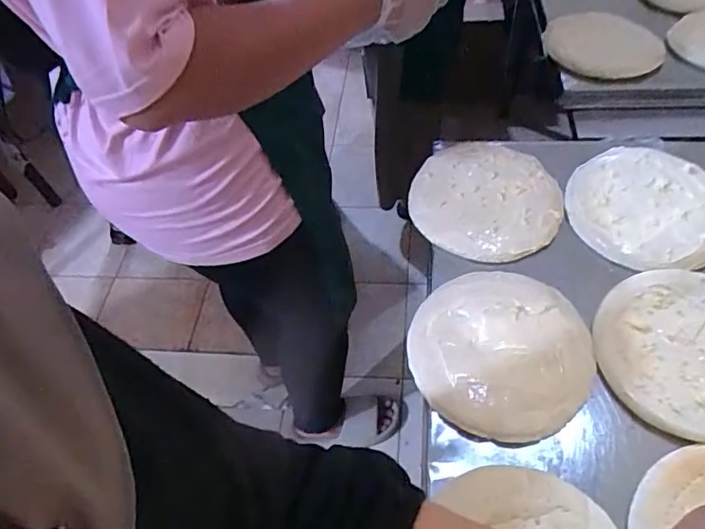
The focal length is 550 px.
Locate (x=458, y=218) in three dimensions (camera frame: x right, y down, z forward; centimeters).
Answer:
(13.7, -5.9, 69.8)

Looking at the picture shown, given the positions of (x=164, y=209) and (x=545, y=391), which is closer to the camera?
(x=545, y=391)

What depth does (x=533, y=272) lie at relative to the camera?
0.663 meters

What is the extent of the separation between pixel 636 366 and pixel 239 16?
0.528 metres

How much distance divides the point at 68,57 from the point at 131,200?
9.74 inches

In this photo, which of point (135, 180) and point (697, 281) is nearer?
point (697, 281)

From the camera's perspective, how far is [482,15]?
2.014 metres

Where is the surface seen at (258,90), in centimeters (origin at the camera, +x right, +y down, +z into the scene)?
(-8.9, -16.5, 52.8)

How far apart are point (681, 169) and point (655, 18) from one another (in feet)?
1.637

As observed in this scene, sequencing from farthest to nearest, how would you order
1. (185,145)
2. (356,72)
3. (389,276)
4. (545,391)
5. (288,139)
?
(356,72)
(389,276)
(288,139)
(185,145)
(545,391)

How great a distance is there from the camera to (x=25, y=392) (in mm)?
168

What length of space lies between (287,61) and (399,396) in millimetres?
1078

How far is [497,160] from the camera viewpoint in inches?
29.15

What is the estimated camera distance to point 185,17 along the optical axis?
47.6 cm

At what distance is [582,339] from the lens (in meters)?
0.592

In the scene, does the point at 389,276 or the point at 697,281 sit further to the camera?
the point at 389,276

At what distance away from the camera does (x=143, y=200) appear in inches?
27.61

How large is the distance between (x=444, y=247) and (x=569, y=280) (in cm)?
15.8

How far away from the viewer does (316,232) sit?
1.011 m

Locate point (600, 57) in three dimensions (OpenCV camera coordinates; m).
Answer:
(0.417, -0.348, 0.890)

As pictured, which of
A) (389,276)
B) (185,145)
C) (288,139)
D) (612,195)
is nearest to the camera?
(185,145)

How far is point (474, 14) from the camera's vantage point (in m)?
2.060

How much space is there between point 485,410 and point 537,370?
7.3 centimetres
